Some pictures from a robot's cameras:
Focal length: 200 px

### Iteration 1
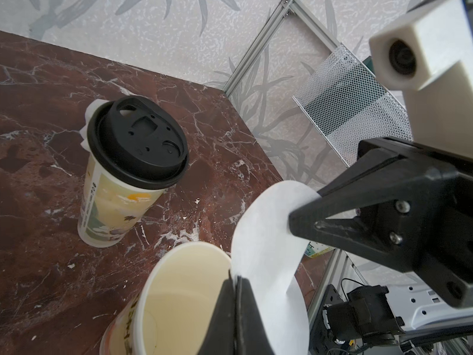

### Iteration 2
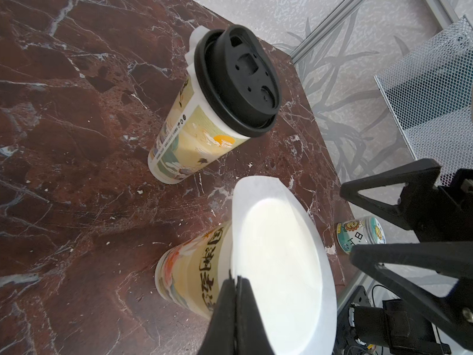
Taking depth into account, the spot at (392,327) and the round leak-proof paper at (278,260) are 41 centimeters apart.
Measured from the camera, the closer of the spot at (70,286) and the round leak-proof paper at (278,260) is the round leak-proof paper at (278,260).
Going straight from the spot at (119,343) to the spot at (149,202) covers 14 centimeters.
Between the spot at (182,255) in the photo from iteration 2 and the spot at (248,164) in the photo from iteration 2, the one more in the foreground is the spot at (182,255) in the photo from iteration 2.
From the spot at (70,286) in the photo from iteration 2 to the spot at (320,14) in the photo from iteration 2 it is 90 centimeters.
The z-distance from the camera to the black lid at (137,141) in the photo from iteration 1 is 16 centimeters.
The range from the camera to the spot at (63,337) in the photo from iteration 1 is 20 centimeters.
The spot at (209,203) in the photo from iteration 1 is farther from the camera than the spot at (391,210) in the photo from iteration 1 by 31 centimeters.
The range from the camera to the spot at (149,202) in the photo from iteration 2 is 26 centimeters.
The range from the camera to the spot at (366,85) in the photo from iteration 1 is 55 centimeters.
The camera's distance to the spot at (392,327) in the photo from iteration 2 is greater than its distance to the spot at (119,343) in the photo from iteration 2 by 17 centimeters.
